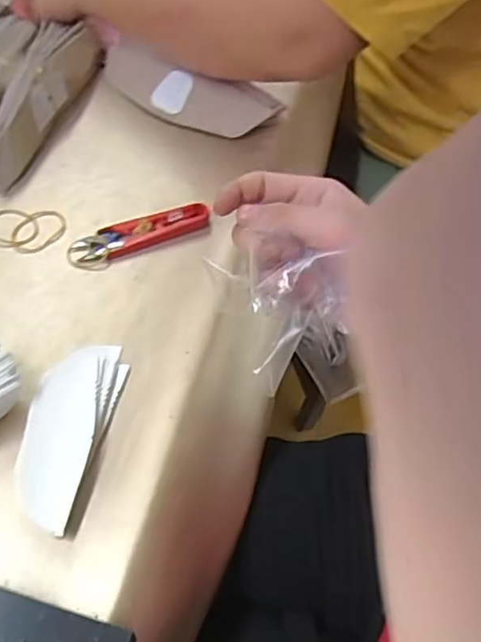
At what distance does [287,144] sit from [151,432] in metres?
0.331

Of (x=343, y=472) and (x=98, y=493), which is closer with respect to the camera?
(x=98, y=493)

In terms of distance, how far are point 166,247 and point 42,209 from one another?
0.386 feet

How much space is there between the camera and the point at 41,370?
44.7 cm

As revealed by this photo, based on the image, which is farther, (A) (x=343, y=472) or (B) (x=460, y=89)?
(B) (x=460, y=89)

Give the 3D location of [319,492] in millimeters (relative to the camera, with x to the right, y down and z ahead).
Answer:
(60, 140, 489)

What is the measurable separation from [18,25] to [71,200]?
183mm

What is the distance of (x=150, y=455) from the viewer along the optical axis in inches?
16.87

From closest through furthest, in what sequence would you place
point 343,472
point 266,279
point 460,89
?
1. point 266,279
2. point 343,472
3. point 460,89

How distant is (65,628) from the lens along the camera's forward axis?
0.335 meters

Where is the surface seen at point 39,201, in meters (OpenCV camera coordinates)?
(-0.180, -0.103, 0.536)

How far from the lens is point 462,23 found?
2.017 ft

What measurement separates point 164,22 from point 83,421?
0.348 m

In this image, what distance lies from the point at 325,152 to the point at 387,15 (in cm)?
15.0

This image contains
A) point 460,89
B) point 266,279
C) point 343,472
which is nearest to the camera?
point 266,279

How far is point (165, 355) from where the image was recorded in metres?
0.473

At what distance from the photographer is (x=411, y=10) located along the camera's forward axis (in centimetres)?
51.9

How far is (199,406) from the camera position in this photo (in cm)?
45.7

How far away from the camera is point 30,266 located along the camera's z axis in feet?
1.648

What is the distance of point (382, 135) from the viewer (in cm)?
72.5

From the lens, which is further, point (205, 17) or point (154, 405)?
point (205, 17)

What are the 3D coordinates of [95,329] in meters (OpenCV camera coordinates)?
(-0.117, 0.008, 0.478)

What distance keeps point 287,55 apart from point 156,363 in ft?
0.855
